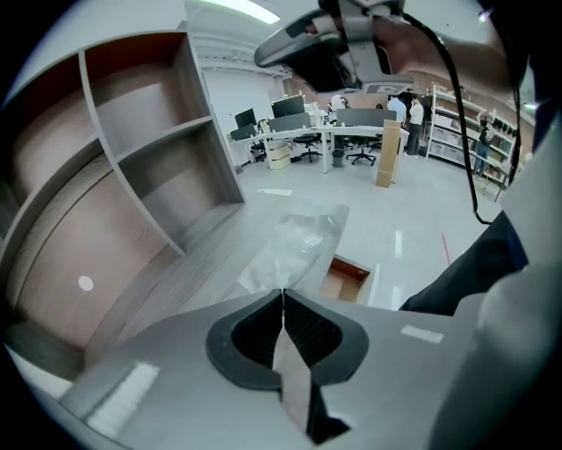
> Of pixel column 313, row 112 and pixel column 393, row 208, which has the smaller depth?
The closer one is pixel column 393, row 208.
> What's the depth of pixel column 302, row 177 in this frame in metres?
2.21 meters, roughly.
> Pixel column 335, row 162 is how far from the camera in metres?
Its depth is about 2.26 meters.
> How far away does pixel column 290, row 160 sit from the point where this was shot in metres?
Looks like 2.91 meters.
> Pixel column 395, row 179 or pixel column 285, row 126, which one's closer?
The nearer one is pixel column 395, row 179.
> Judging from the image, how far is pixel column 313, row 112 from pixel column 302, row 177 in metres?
The distance is about 1.11 meters.
